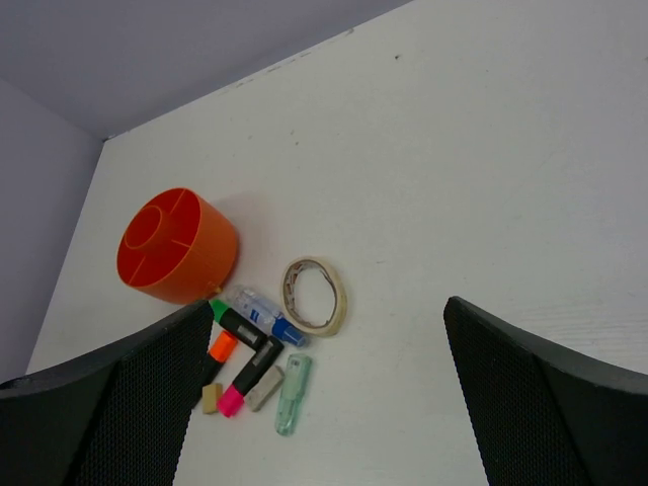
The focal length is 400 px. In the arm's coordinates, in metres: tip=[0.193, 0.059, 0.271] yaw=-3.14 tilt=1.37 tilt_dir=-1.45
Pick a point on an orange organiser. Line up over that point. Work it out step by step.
Orange organiser: at (177, 246)
Spot straight below the gripper: (479, 382)
Gap right in the image: about -0.331 m
Gap up in the image: about 0.181 m
Image right, in the arm's axes = (cos(yaw), sin(yaw)) = (cos(-3.14), sin(-3.14)) = (-1.000, -0.002)
Image up, in the arm's axes = (-sin(yaw), cos(yaw)) = (0.002, -1.000)
Move = gap right * image right + gap up * image up = -0.331 * (-1.000, -0.002) + 0.181 * (0.002, -1.000) = (0.331, -0.180) m
Target = tip + move = (0.193, 0.059) + (0.331, -0.180) = (0.524, -0.121) m
Distance to move = sqrt(0.331^2 + (-0.180)^2) = 0.377 m
Lined up already (within 0.02 m)? 0.377 >= 0.02, so no
